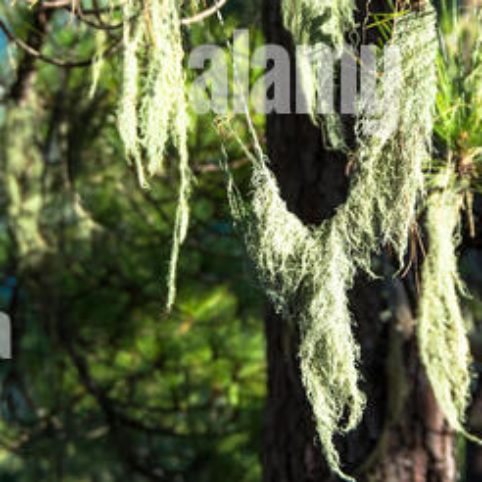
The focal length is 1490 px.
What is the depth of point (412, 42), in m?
1.774
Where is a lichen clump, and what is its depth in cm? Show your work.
Position in the image: (351, 228)
Opposite edges: (332, 467), (418, 12)
Size in the image = sqrt((418 - 332)^2 + (467 - 12)^2) = 463 px
Actual size ≈ 58.0 cm
Depth = focal length * actual size / size in the image = 1490 * 58.0 / 463 = 186.7 cm
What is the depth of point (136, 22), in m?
2.013
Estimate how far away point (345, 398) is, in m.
1.912
